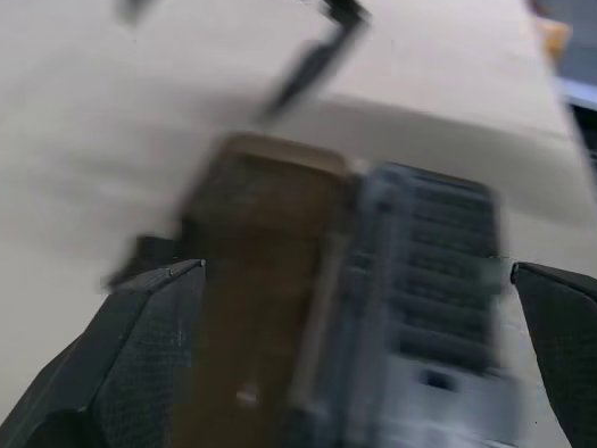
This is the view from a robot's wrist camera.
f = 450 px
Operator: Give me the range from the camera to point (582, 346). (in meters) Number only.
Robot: 0.073
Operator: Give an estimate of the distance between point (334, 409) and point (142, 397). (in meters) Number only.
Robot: 0.092
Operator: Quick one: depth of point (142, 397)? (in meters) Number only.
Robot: 0.068
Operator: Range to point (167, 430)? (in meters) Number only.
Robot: 0.078
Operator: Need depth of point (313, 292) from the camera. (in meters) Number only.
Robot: 0.203
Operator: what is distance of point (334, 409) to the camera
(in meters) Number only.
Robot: 0.145
